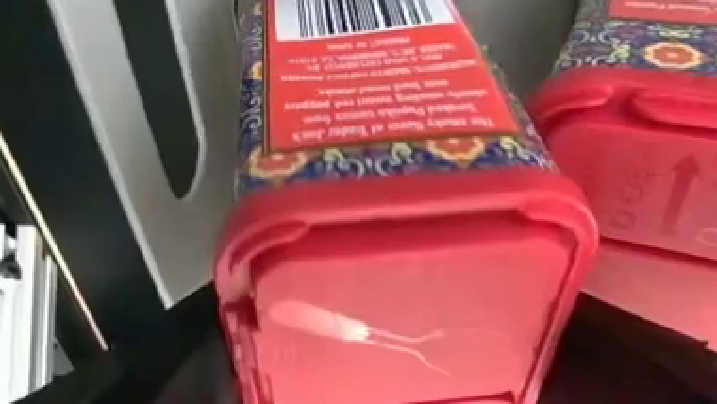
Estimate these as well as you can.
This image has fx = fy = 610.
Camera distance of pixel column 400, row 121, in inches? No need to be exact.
About 3 in

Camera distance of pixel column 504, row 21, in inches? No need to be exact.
About 6 in

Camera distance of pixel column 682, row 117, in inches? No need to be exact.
About 3 in

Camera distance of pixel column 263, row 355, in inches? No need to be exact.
About 3 in

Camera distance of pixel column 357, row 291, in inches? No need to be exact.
About 3 in

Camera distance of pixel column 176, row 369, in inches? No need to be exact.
About 3 in

